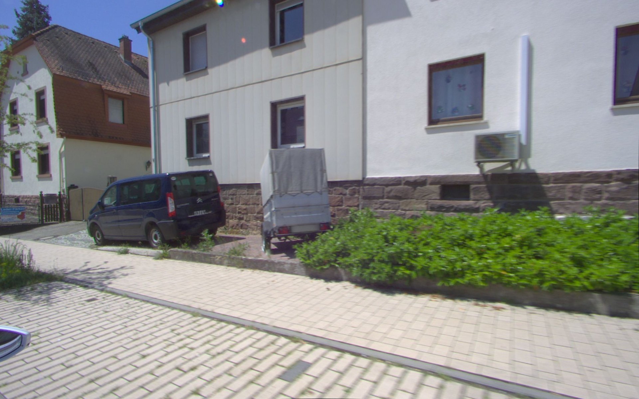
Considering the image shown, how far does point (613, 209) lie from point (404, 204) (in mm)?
3613

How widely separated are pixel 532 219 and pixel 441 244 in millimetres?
1609

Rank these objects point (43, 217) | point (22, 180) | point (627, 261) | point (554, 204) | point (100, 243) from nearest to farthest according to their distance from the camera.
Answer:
point (627, 261) < point (554, 204) < point (100, 243) < point (43, 217) < point (22, 180)

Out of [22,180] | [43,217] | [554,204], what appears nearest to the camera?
[554,204]

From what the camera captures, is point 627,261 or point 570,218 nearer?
point 627,261

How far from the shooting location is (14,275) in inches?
233

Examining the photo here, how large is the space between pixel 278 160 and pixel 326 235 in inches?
68.3

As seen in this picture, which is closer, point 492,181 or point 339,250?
point 339,250

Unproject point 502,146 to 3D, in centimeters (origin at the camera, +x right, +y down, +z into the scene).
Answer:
(355, -111, 634)

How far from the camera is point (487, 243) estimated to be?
458cm

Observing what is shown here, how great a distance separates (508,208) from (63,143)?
19.6 m

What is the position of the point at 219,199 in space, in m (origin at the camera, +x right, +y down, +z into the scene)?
(-2.82, -0.16, 9.14)

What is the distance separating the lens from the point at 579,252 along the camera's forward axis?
3913 millimetres

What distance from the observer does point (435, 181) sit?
7207 millimetres

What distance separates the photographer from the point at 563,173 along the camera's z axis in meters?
6.06

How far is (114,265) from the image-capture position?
710 centimetres

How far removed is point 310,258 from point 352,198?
3.01 metres

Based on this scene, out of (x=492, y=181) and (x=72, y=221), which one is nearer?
(x=492, y=181)

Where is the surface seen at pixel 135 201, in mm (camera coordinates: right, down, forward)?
(-4791, -98, 8479)

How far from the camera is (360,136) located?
26.3 ft

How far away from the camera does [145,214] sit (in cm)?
842

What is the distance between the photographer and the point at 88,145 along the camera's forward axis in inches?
673

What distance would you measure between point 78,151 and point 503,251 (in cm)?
1956
